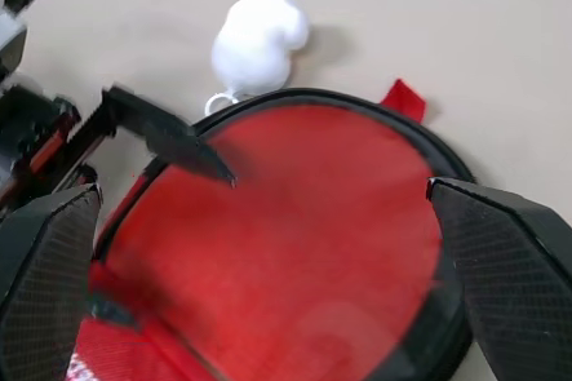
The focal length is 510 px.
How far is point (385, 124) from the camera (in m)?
0.252
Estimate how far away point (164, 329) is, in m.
0.222
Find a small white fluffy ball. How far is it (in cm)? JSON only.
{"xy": [258, 40], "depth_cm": 29.6}
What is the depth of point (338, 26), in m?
0.324
